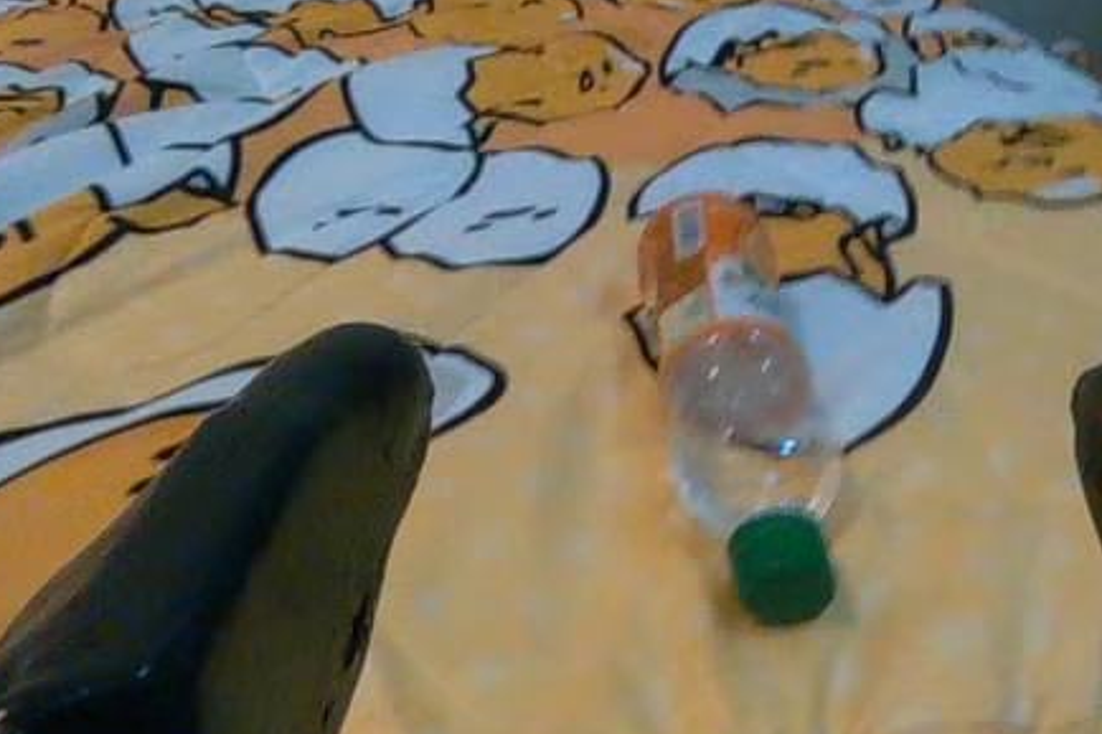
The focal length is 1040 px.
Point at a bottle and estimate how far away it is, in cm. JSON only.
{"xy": [750, 450], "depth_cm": 35.6}
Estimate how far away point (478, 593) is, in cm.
30.0
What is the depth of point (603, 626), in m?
0.293
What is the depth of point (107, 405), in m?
0.370
